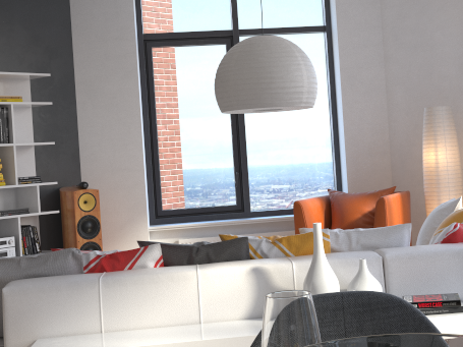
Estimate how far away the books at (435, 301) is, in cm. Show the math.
Edge pixels: (404, 299), (459, 296)
Real span ~ 23.1 cm
Span in the image = sqrt((459 - 404)**2 + (299 - 296)**2) = 55 px
Focal length ~ 900 px
Depth = focal length * real span / span in the image = 900 * 23.1 / 55 = 378.0 cm
